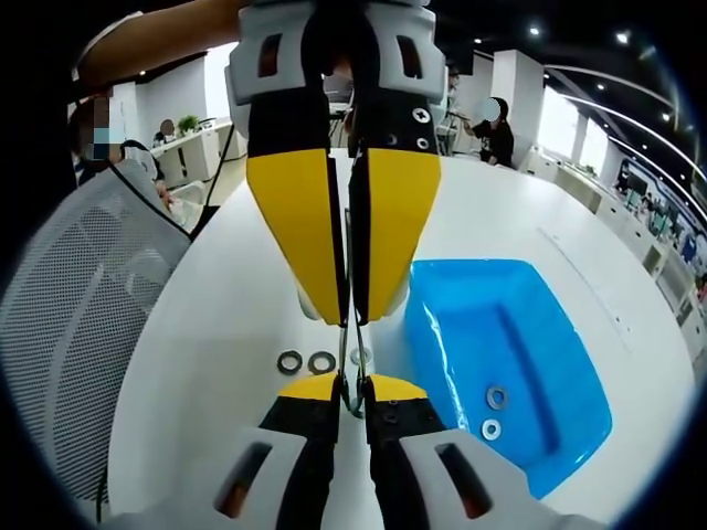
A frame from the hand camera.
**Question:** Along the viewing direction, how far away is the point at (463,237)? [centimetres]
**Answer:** 28.5 centimetres

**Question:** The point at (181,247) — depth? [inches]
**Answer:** 9.6 inches

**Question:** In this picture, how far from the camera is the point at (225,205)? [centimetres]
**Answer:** 34.1 centimetres

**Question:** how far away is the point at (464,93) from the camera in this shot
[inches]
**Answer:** 115.0 inches

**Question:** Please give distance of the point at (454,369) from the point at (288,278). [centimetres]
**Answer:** 16.5 centimetres

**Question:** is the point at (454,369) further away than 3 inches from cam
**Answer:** yes

